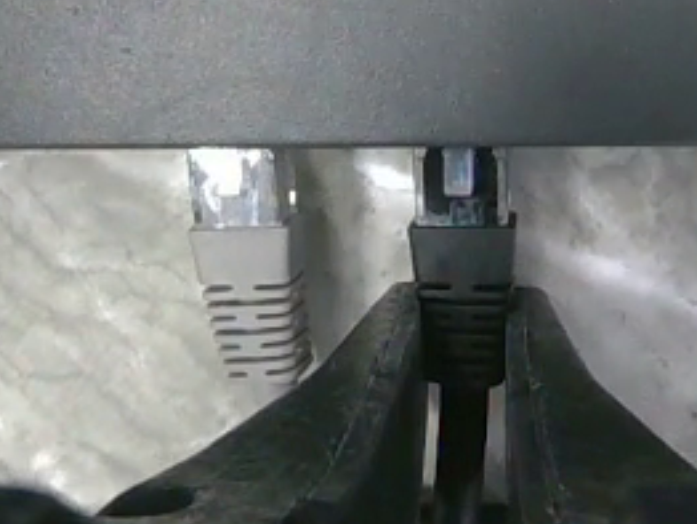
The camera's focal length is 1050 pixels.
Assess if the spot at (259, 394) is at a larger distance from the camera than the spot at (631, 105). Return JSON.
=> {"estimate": true}
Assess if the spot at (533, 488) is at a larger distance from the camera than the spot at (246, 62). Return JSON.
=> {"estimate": false}
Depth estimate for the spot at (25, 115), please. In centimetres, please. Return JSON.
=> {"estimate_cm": 12.9}
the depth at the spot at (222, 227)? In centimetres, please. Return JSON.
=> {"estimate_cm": 14.0}
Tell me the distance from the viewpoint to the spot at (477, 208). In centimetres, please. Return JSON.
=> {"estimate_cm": 13.2}
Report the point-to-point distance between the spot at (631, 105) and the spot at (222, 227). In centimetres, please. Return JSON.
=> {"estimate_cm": 5.6}
